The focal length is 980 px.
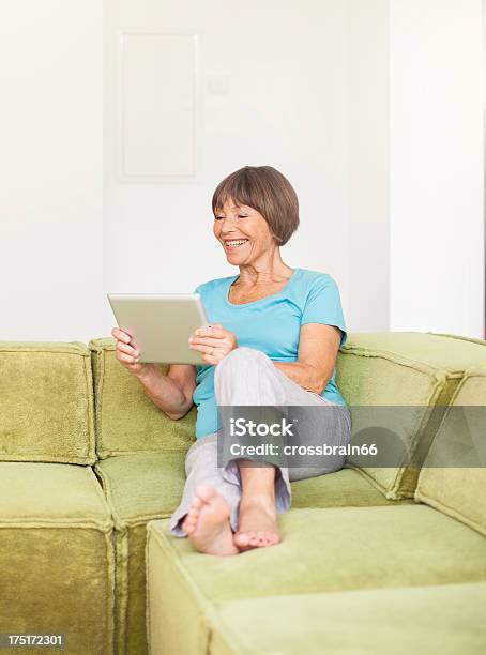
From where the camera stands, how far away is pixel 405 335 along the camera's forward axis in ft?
8.52

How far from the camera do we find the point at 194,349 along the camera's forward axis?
207 centimetres

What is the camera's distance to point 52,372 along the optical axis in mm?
2391

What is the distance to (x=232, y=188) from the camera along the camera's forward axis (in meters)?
2.37

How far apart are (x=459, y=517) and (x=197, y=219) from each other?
3283 millimetres

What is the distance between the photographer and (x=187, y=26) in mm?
4770

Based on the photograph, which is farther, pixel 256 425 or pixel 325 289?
pixel 325 289

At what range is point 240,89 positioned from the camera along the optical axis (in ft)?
16.0

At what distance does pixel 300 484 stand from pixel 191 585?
68 centimetres

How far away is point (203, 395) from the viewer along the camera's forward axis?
7.59ft

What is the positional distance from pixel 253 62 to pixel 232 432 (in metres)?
3.43

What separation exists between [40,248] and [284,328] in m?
2.14

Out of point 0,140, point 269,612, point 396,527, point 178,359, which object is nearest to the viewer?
point 269,612

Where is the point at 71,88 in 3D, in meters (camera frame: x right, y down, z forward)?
(-0.73, -1.01, 4.16)

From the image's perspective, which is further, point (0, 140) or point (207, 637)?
point (0, 140)

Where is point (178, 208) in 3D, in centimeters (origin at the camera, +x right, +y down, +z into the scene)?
(-32, -59, 486)

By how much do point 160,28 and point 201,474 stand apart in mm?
3408

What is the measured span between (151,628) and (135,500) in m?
0.28

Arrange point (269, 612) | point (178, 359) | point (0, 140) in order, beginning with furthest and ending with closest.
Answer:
1. point (0, 140)
2. point (178, 359)
3. point (269, 612)

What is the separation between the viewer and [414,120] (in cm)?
411

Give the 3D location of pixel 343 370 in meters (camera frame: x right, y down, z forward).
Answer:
(0.25, 0.11, 2.41)

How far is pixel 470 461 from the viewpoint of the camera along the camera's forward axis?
1807mm

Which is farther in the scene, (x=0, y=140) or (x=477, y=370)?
(x=0, y=140)
